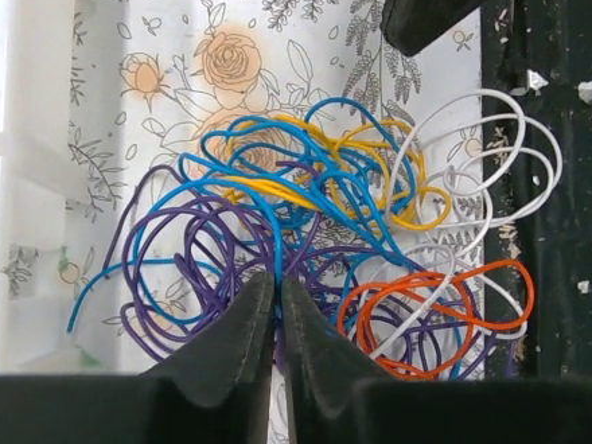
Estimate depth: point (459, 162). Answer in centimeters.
24 centimeters
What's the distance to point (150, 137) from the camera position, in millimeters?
227 millimeters
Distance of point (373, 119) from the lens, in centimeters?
23 centimeters
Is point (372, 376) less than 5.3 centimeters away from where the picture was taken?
no
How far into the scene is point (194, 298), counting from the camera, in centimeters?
22 centimeters
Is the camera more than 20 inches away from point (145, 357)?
no
